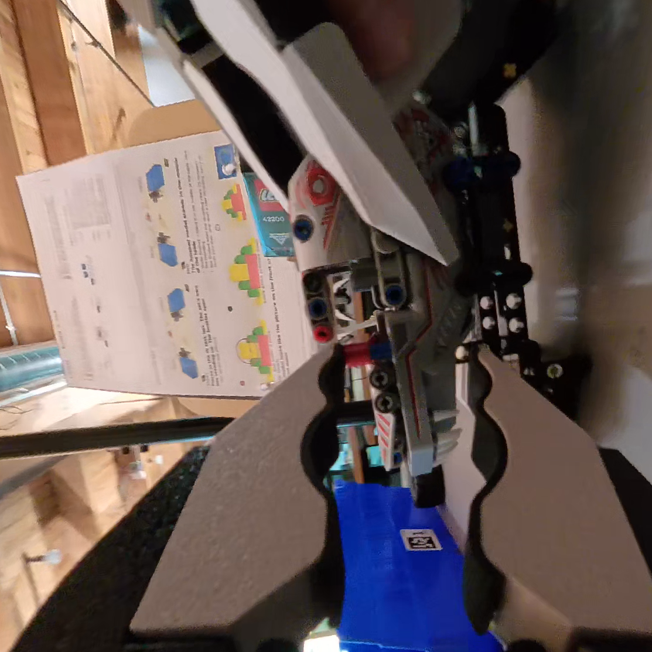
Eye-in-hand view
* **sensor-to-point [331, 551] distance:** 2.7 in.
* **point [488, 293] camera distance:** 5.9 in.
* **point [10, 307] depth (from camera):** 176.3 in.
* **camera depth of point [622, 351]:** 5.0 in.
* **point [389, 393] distance to camera:** 5.8 in.
* **viewer distance to point [202, 37]:** 7.4 in.
* **point [190, 429]–point [331, 551] distance:** 36.5 in.
